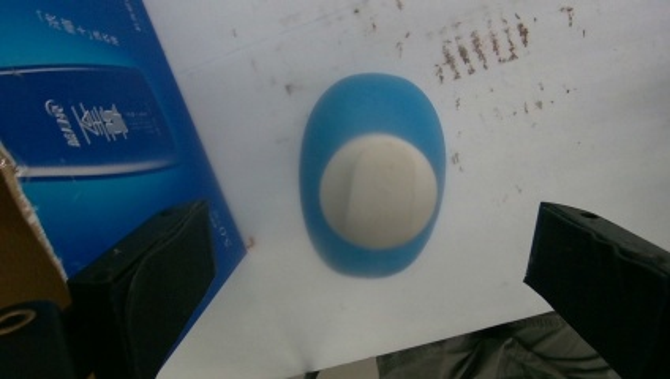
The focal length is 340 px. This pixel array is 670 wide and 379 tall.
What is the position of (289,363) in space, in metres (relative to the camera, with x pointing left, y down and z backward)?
(0.044, 0.169, -0.332)

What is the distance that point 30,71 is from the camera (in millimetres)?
144

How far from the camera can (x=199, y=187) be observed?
257 mm

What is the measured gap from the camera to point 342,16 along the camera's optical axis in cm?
25.5

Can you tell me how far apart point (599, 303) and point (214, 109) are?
0.270 metres

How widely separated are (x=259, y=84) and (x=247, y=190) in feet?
0.287

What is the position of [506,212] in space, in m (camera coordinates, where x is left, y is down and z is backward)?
(-0.144, 0.019, -0.287)

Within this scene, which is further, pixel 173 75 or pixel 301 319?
pixel 301 319

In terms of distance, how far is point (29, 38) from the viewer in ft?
0.490

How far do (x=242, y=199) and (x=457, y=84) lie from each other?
197mm

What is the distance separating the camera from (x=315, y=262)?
1.001ft

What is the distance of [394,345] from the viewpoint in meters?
0.322

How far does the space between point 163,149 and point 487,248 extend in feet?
0.873

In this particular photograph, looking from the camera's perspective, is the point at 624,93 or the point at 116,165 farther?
the point at 624,93

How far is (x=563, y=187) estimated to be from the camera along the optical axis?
28.0 centimetres

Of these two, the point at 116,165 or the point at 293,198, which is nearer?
the point at 116,165

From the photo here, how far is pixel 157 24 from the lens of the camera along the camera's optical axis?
0.262 m
